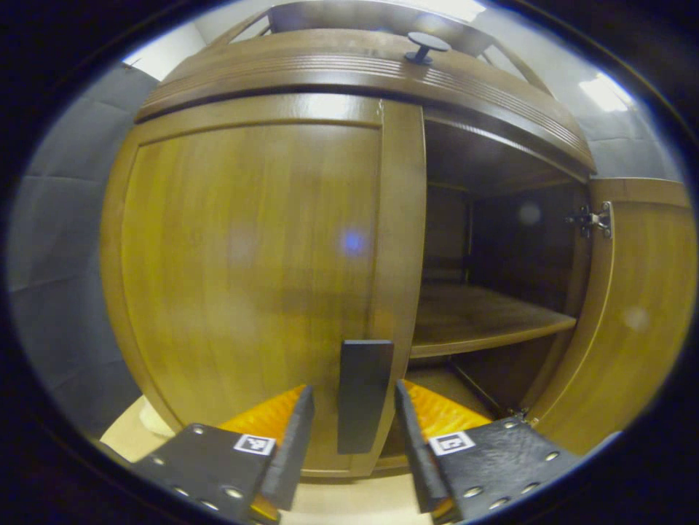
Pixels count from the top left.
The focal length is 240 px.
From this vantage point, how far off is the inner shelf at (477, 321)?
23.2 cm
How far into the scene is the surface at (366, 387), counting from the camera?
12.9 cm
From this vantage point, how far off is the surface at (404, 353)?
15.8 cm
